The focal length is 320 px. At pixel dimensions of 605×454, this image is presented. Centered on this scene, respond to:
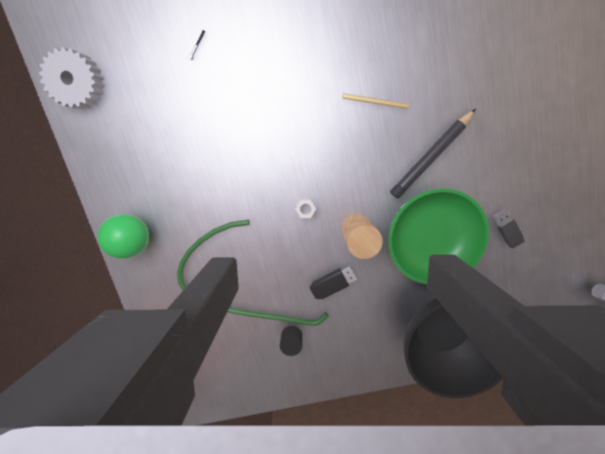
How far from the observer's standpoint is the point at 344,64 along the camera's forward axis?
0.267 meters

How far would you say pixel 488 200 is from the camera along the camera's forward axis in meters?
0.291

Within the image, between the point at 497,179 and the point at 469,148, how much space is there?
0.127 feet

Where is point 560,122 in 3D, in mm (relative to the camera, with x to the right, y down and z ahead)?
(222, -90, 274)

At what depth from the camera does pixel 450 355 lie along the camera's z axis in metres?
0.320

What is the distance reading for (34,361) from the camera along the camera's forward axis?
1.160 m

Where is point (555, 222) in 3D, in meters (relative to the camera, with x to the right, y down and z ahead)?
(0.234, -0.004, 0.294)

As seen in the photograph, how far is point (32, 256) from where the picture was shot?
1.067 metres

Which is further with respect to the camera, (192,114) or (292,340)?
(292,340)

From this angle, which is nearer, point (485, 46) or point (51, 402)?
point (51, 402)

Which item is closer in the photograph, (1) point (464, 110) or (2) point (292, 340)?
(1) point (464, 110)

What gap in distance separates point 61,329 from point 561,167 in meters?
1.433

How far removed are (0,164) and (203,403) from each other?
112.9cm

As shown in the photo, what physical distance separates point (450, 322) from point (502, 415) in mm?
495

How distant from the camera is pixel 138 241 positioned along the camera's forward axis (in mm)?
275

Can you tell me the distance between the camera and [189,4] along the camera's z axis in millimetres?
258

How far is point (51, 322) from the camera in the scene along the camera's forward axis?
3.680ft
